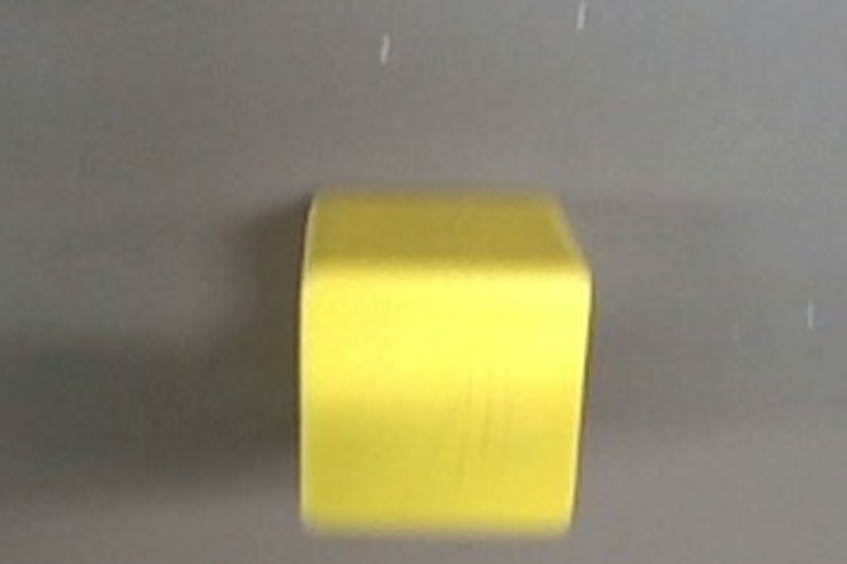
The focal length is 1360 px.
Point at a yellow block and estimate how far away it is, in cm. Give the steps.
Location: (446, 299)
Endpoints: (302, 364), (582, 364)
Span in pixels = 582 − 302 = 280 px
Physical span ≈ 4.7 cm
Distance from the camera = focal length × physical span / span in pixels = 1360 × 4.7 / 280 = 22.8 cm
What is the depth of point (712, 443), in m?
0.292
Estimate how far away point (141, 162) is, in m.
0.266
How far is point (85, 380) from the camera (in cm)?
28.2
